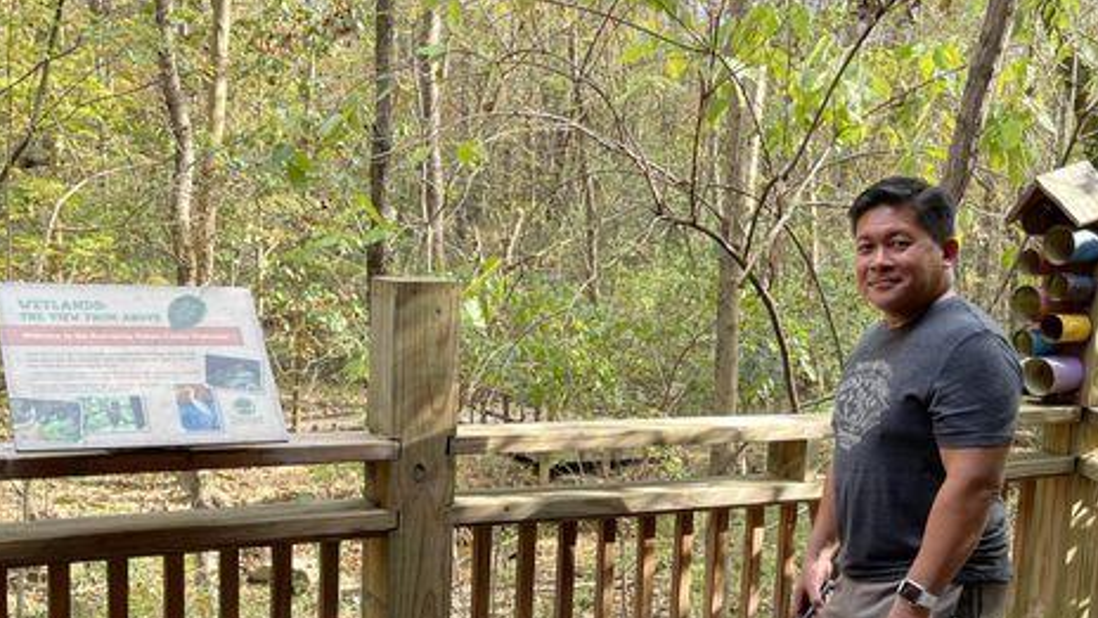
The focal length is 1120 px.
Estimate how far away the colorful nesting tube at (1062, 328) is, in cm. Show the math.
Edges: (1040, 328), (1092, 328)
True size ≈ 14.2 cm
Size in pixels = 1092 - 1040 = 52 px
Depth = focal length · true size / size in pixels = 1120 · 14.2 / 52 = 305.8 cm
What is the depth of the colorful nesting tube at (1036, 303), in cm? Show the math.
Edges: (1010, 303), (1057, 303)
True size ≈ 13.0 cm
Size in pixels = 1057 - 1010 = 47 px
Depth = focal length · true size / size in pixels = 1120 · 13.0 / 47 = 309.8 cm
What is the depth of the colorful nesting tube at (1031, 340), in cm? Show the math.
Edges: (1012, 342), (1054, 342)
True size ≈ 11.8 cm
Size in pixels = 1054 - 1012 = 42 px
Depth = focal length · true size / size in pixels = 1120 · 11.8 / 42 = 314.7 cm
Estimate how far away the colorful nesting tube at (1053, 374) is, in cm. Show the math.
Edges: (1023, 375), (1084, 375)
True size ≈ 16.9 cm
Size in pixels = 1084 - 1023 = 61 px
Depth = focal length · true size / size in pixels = 1120 · 16.9 / 61 = 310.3 cm
